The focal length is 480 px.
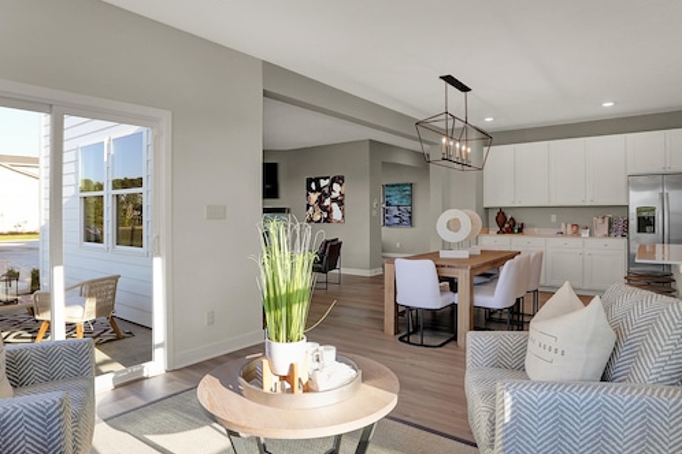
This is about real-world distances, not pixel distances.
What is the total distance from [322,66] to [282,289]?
314 centimetres

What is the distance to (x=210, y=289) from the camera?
383cm

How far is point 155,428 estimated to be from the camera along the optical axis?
8.50ft

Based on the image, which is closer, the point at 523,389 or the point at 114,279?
the point at 523,389

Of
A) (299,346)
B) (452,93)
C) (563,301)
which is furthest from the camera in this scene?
(452,93)

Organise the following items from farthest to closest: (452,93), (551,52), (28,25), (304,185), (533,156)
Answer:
(304,185), (533,156), (452,93), (551,52), (28,25)

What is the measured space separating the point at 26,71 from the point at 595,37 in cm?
395

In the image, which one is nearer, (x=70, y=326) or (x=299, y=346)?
(x=299, y=346)

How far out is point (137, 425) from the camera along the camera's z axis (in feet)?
8.60

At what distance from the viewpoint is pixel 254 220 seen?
425 cm

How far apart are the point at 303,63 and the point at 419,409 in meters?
3.04

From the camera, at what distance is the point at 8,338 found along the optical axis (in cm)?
278

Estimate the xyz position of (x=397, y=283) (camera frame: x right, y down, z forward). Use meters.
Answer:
(0.51, 0.51, 4.39)

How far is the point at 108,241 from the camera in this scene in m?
3.37

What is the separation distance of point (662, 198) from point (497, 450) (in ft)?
18.8

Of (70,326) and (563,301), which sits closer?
(563,301)

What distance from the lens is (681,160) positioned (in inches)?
245

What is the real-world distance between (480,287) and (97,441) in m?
3.47

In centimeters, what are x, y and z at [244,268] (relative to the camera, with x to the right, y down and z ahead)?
(-84, 36, 413)

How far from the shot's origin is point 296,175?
32.1 feet

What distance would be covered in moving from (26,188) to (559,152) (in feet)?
21.8

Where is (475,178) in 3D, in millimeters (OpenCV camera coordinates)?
(2094, -763, 7570)

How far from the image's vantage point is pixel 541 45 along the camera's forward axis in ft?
12.9
